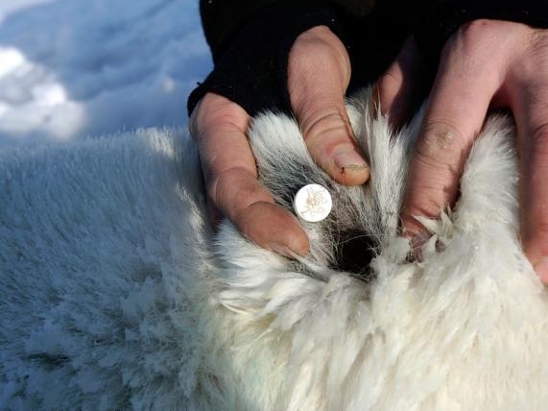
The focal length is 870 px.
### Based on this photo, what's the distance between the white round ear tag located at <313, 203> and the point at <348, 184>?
Approx. 19 mm

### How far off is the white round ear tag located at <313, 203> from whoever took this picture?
Approx. 391 mm

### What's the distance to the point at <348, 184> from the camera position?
Approx. 397 mm

